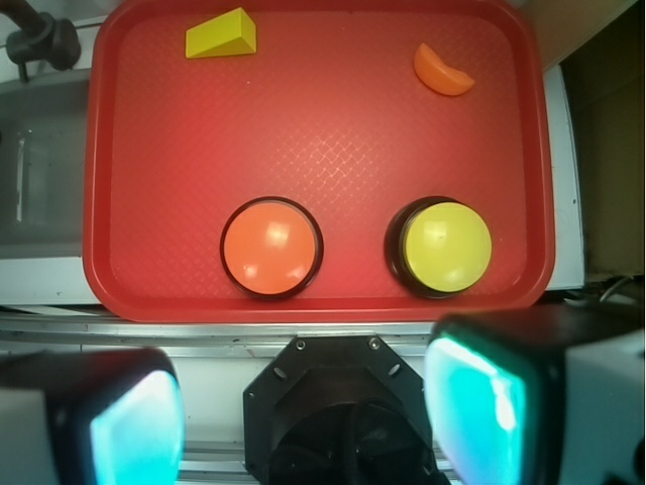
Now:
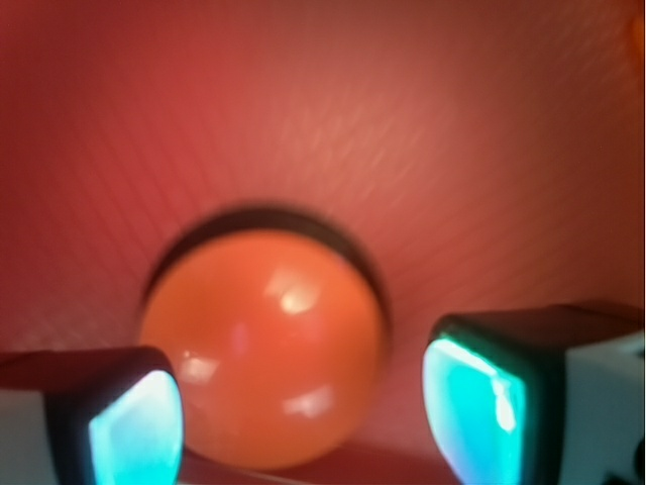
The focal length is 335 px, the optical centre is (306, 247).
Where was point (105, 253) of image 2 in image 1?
[193, 233]
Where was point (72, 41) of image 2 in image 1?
[155, 148]
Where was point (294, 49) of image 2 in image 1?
[250, 126]
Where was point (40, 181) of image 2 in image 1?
[158, 210]
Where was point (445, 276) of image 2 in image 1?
[344, 203]
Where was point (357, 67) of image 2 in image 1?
[279, 125]
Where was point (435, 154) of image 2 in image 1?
[323, 151]
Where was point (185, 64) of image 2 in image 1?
[207, 145]
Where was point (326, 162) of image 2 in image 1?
[276, 168]
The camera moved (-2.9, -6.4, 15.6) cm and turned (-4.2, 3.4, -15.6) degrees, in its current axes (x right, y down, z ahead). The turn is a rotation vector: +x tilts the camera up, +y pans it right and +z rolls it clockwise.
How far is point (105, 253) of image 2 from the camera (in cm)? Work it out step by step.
In image 1: (193, 233)
Lens distortion: small
Without the rotation = (193, 233) rotated by (4.2, -3.4, 15.6) degrees = (181, 174)
Shift in y = 174 - 253 = -79 px
Pixels from centre = 174 - 247 = -73 px
Depth = (focal length * move down - pixels from centre * move ahead) / shift = (335 * (-6.4) - (-73) * 15.6) / (-79) = (-2144 - (-1138.8)) / (-79) = -1005.2 / (-79) = 12.7 cm
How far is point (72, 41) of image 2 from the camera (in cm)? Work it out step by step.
In image 1: (155, 148)
Lens distortion: too large to triangulate
Depth: about 11.8 cm
